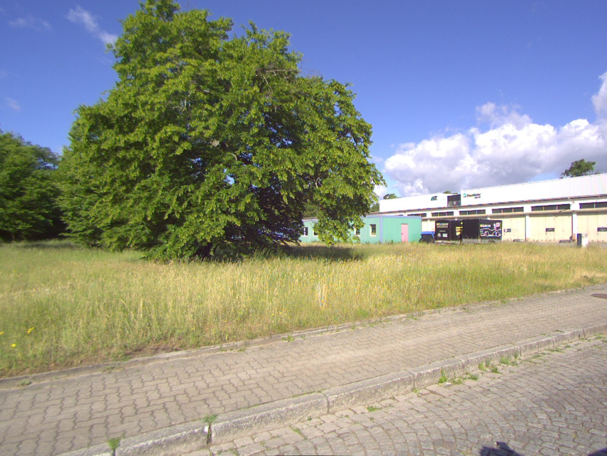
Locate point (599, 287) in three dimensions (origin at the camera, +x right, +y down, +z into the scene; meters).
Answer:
(7.33, 1.40, 9.07)

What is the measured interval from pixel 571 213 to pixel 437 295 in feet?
167

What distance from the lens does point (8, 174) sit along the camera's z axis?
4180cm

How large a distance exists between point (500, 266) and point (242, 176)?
8.73 metres

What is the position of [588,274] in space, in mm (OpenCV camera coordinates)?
(7854, 1225, 10093)

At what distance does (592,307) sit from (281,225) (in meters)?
14.5

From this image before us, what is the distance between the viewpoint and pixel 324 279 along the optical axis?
26.7ft

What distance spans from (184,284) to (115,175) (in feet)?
42.5

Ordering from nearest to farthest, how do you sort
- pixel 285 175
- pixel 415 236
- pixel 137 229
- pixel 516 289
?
pixel 516 289
pixel 285 175
pixel 137 229
pixel 415 236

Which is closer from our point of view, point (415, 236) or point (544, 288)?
point (544, 288)

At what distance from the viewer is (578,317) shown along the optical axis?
6317 millimetres

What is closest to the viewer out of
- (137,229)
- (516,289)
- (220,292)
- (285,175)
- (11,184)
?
(220,292)

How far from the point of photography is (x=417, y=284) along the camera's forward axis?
762cm

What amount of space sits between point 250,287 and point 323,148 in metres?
7.88

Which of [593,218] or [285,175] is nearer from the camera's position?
[285,175]

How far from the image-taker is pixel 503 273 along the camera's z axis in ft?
29.5

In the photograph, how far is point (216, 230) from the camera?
42.7ft

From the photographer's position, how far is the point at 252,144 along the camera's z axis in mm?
13678

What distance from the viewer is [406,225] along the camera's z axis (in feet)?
128

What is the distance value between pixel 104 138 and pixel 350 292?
13.2 meters

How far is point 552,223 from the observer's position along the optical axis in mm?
49246

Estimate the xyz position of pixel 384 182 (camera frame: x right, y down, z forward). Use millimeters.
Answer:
(4185, -2275, 19331)

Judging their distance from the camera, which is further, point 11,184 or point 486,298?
point 11,184
